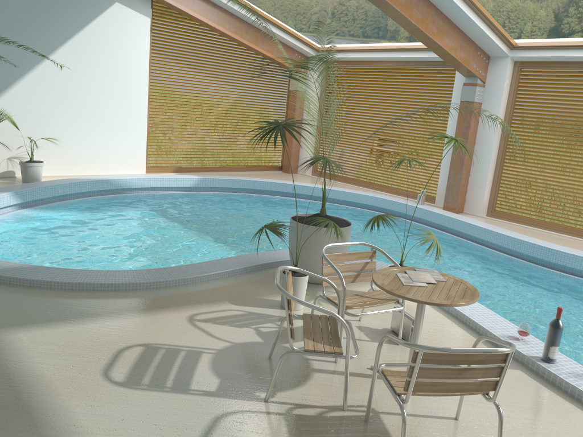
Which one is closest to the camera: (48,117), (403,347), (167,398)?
(167,398)

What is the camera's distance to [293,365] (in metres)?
3.58

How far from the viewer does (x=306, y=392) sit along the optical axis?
326 cm

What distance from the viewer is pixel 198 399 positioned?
3072 mm

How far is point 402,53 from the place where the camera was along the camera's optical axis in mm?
11038

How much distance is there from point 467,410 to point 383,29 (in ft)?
53.5

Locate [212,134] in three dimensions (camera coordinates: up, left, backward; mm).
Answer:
(3096, 2888, -18490)

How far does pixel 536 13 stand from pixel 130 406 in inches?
660

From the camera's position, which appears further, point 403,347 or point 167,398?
point 403,347

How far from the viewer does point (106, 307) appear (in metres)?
4.23

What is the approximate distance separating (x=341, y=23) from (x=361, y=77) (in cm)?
618

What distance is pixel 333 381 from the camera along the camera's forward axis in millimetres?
3427

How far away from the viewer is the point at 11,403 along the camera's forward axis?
9.39 ft

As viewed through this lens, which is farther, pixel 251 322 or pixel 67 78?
pixel 67 78

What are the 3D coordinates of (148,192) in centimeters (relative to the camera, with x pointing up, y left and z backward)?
(54, 298, -1056)

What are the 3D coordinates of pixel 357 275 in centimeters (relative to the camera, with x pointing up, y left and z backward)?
(-47, -55, -418)

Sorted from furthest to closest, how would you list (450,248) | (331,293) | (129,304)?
(450,248)
(331,293)
(129,304)

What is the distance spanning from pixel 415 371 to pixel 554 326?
185cm

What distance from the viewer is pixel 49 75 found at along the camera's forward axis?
940 centimetres

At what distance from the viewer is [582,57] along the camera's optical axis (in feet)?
27.9

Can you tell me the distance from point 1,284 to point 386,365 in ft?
11.4

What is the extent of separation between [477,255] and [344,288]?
5.12m

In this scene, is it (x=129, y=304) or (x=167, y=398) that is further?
(x=129, y=304)
